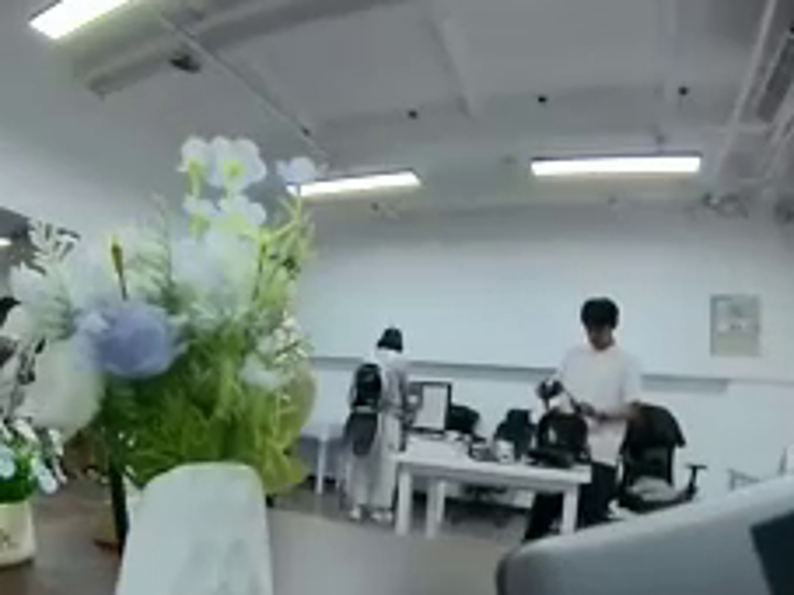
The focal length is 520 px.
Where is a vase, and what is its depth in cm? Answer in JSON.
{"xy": [194, 565], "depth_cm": 19.1}
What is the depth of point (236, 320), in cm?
21.0
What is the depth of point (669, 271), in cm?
435.6
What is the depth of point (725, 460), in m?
4.07
